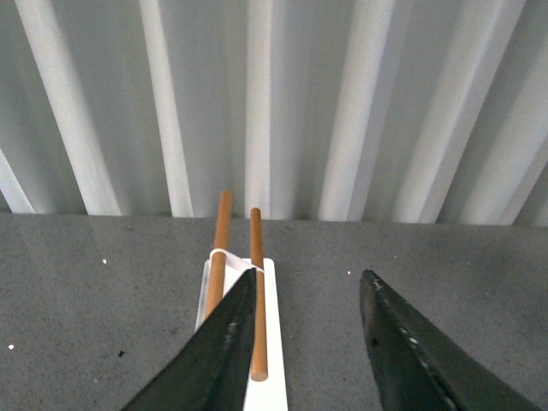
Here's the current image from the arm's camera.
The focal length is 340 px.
(1) please estimate depth for point 463,238
Solution: Roughly 64.6 cm
(2) What's the camera depth reading for point 302,49?
Solution: Roughly 49.1 cm
(3) What's nearer the camera in this picture, point 255,271 or point 320,220?
Solution: Point 255,271
(4) I need to know which of point 333,390 and point 292,24 is farther from the camera.
Solution: Point 292,24
